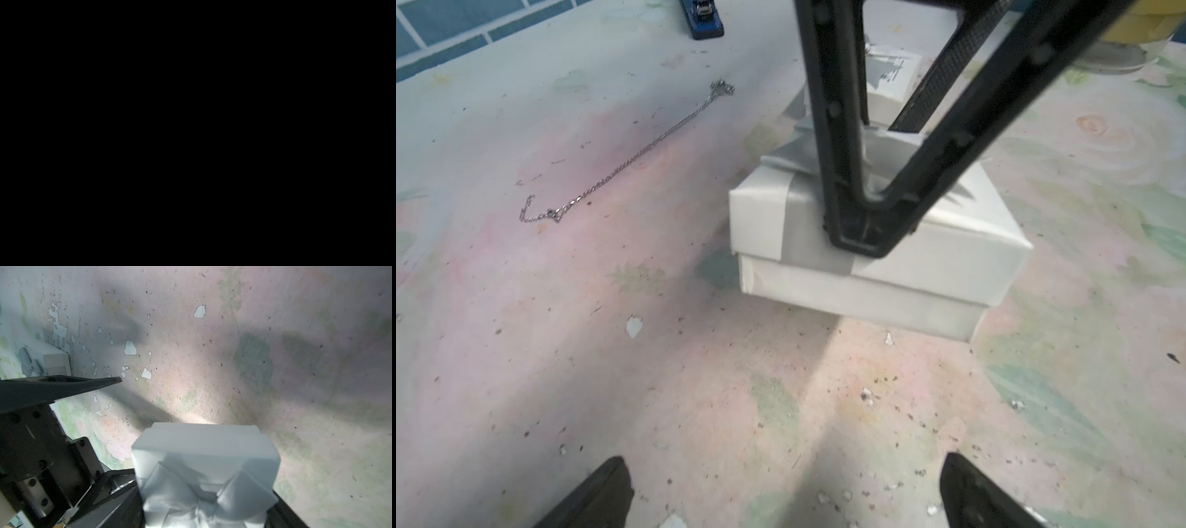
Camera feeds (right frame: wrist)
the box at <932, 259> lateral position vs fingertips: Right: 4 centimeters
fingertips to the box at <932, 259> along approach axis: 2 centimeters
